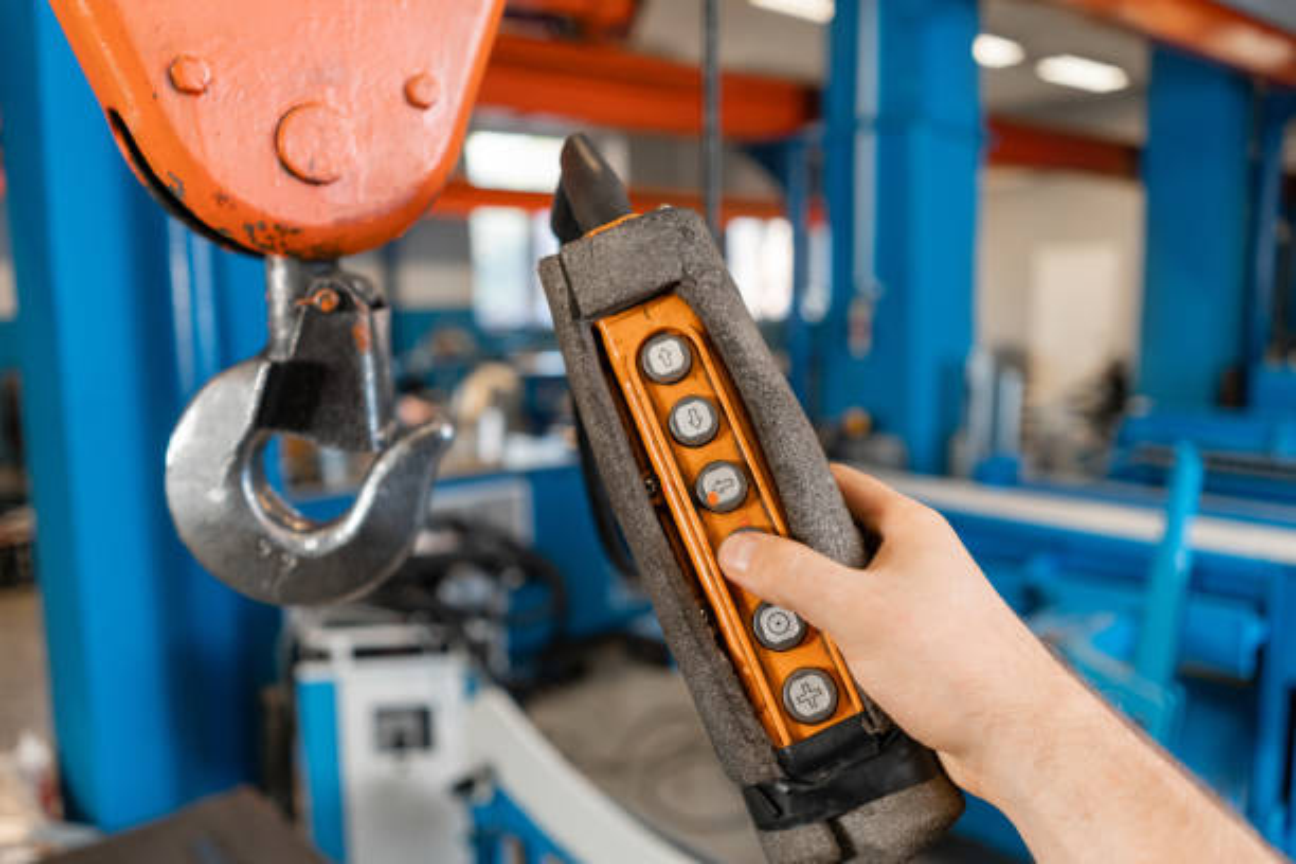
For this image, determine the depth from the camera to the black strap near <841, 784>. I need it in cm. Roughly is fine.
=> About 49 cm
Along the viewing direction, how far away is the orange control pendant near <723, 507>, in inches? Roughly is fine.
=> About 20 in
